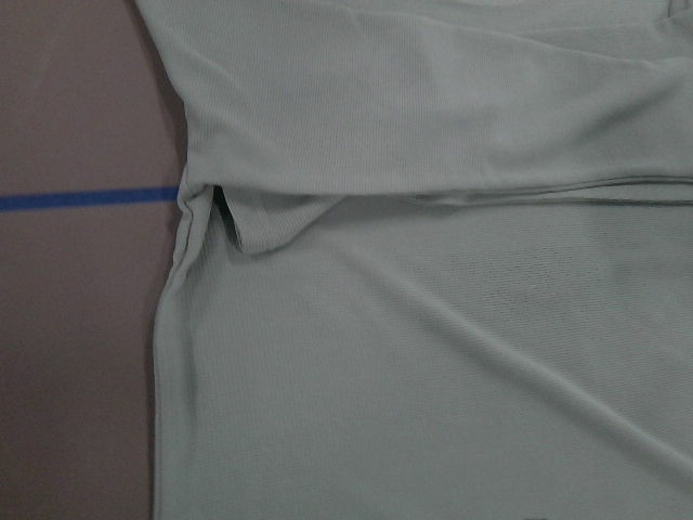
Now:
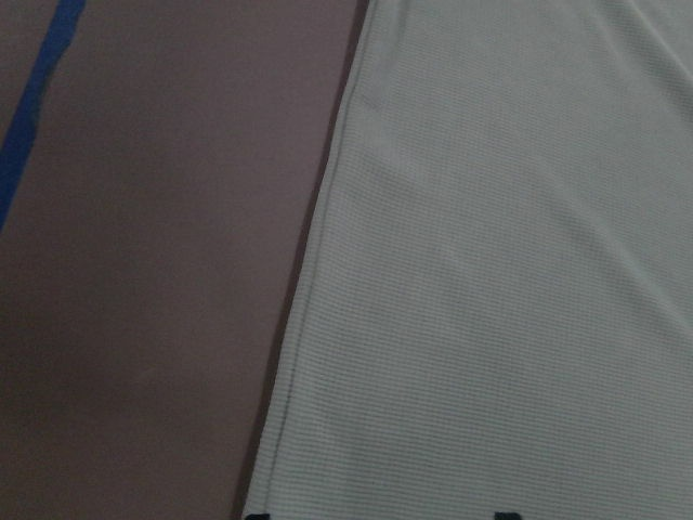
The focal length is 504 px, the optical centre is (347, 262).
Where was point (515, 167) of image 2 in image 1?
[329, 502]
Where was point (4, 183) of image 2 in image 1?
out of view
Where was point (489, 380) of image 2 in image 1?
out of view
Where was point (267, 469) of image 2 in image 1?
out of view
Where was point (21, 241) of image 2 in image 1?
out of view
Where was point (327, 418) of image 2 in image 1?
out of view
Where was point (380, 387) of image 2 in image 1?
out of view
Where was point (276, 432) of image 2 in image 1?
out of view
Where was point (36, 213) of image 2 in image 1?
out of view
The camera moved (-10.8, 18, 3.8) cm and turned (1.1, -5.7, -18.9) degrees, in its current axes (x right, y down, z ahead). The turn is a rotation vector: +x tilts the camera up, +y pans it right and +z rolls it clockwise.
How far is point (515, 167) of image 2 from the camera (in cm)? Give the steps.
Same point in image 1: (329, 502)
Lens distortion: small
Without the rotation = (329, 502) rotated by (-1.1, 5.7, 18.9) degrees = (300, 502)
Parallax in y = 502 - 167 = 335 px
Pixels from centre = 502 - 262 = 240 px
Depth = (focal length * move down - pixels from centre * move ahead) / parallax = (504 * 18 - 240 * 3.8) / 335 = (9072 - 912) / 335 = 8160 / 335 = 24.4 cm
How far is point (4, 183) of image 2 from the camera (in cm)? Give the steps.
Same point in image 1: out of view, so can't triangulate
Estimated depth ≈ 18.7 cm
